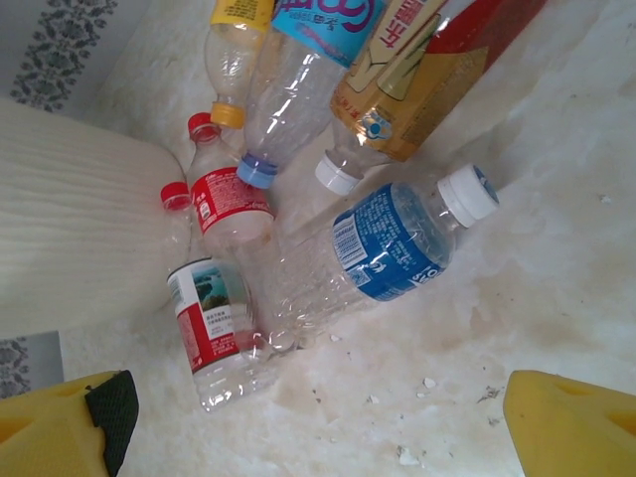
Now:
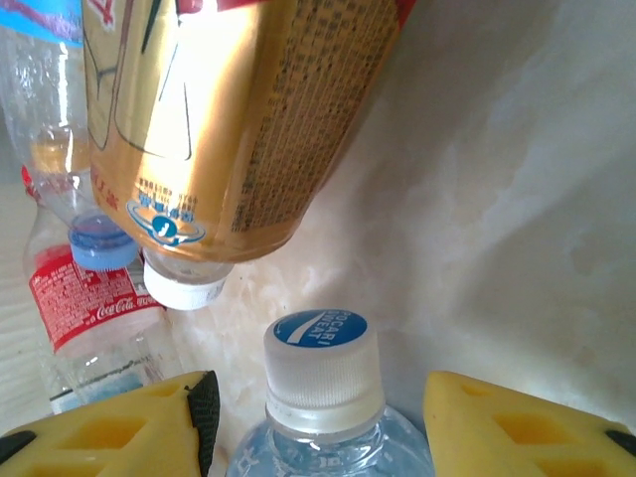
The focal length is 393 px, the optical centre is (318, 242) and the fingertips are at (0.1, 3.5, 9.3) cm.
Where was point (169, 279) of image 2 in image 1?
[336, 166]
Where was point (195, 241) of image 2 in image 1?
[384, 139]
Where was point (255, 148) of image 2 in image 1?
[427, 102]
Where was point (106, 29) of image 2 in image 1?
[387, 49]
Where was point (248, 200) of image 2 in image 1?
[413, 125]
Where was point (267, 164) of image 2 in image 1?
[426, 111]
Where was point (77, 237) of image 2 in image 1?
[247, 158]
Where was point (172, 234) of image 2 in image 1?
[376, 133]
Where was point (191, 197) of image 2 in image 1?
[393, 117]
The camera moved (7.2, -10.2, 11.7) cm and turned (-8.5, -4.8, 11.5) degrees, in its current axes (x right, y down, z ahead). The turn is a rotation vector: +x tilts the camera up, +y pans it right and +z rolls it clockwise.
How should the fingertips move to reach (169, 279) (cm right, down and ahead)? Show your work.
In image 1: (336, 166)
Lens distortion: small
Corrected for the turn = (336, 166) rotated by (8.5, 4.8, -11.5) degrees = (348, 97)
Parallax in y = 97 - 279 = -182 px
Pixels from centre = 97 - 242 = -145 px
Depth = (focal length * move down - pixels from centre * move ahead) / parallax = (393 * (-10.2) - (-145) * 11.7) / (-182) = (-4008.6 - (-1696.5)) / (-182) = -2312.1 / (-182) = 12.7 cm
Right of the camera = (x - centre x) * depth / focal length = (169 - 318) * 12.7 / 393 = -4.8 cm
Down from the camera = (y - centre y) * depth / focal length = (279 - 242) * 12.7 / 393 = 1.2 cm
From the fingertips = (right, down, depth) - fingertips = (-4.8, 1.2, 12.7) - (0.1, 3.5, 9.3) = (-4.9, -2.3, 3.4) cm
Between the fingers? no
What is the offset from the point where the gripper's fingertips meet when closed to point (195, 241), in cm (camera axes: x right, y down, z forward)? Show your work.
In image 1: (384, 139)
Lens distortion: small
Corrected for the turn = (384, 139) rotated by (8.5, 4.8, -11.5) degrees = (393, 56)
Parallax in x = 393 - 195 = 198 px
Pixels from centre = 393 - 318 = 75 px
Depth = (focal length * move right - pixels from centre * move ahead) / parallax = (393 * 7.2 - 75 * 11.7) / 198 = (2829.6 - 877.5) / 198 = 1952.1 / 198 = 9.9 cm
Right of the camera = (x - centre x) * depth / focal length = (195 - 318) * 9.9 / 393 = -3.1 cm
Down from the camera = (y - centre y) * depth / focal length = (241 - 242) * 9.9 / 393 = 0.0 cm
From the fingertips = (right, down, depth) - fingertips = (-3.1, 0.0, 9.9) - (0.1, 3.5, 9.3) = (-3.2, -3.5, 0.6) cm
Between the fingers? no
